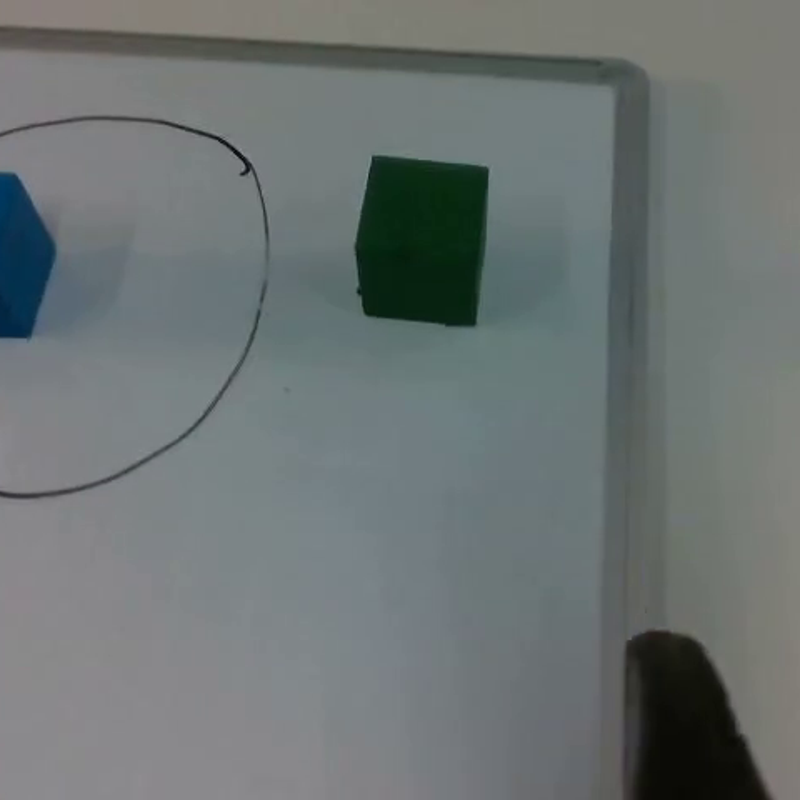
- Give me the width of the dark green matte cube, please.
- Best guess: 5.0 centimeters.
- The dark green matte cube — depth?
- Close to 40.2 centimeters.
